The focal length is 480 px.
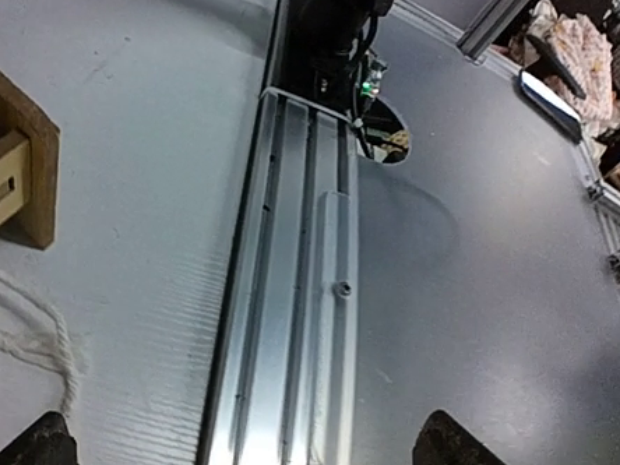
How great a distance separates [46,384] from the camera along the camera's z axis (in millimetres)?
224

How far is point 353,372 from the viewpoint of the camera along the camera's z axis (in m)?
0.306

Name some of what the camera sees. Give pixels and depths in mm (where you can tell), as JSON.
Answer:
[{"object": "metal rail", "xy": [291, 330], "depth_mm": 302}, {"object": "white string", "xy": [24, 330]}]

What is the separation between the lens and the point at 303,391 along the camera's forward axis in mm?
284

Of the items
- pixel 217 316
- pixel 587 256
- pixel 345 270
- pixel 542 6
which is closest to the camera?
pixel 217 316

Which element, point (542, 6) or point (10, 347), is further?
point (542, 6)

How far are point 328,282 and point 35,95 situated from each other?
0.256 m

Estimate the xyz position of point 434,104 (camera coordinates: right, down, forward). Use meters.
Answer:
(0.147, -0.146, 0.529)

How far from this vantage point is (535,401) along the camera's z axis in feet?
1.239

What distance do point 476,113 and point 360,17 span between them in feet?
0.759

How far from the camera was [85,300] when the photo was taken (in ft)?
0.846

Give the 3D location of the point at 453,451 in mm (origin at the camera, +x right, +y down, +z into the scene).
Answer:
(28, 42, 82)

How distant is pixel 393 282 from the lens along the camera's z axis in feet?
1.192

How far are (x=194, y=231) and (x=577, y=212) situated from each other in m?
0.519

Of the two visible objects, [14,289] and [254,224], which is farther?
[254,224]

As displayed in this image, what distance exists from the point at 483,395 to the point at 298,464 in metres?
0.171

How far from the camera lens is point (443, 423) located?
0.091 metres

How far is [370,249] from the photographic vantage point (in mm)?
370
